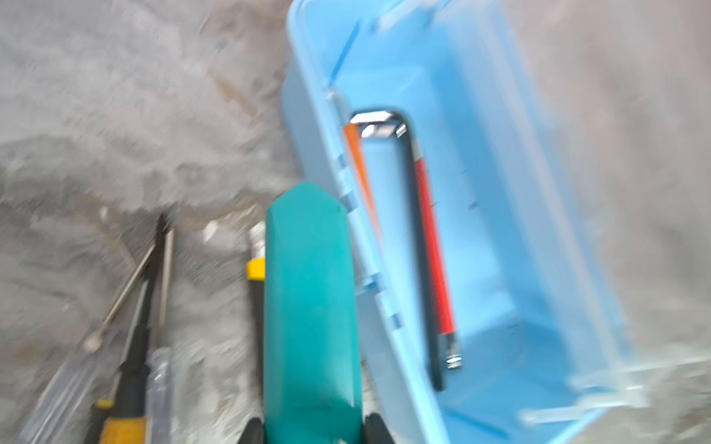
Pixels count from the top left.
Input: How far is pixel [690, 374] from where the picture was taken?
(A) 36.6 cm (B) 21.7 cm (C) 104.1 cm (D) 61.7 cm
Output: A
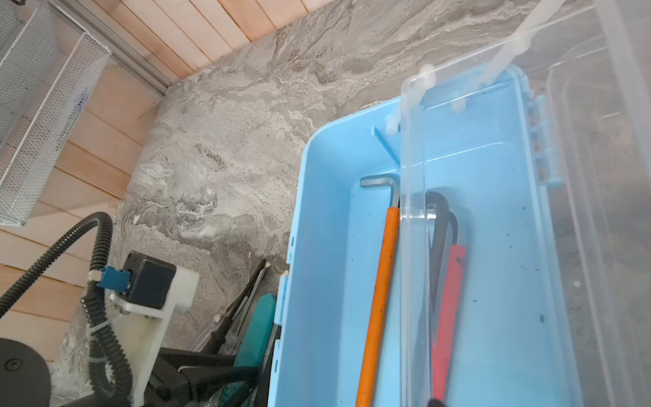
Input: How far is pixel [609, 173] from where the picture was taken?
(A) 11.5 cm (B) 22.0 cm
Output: B
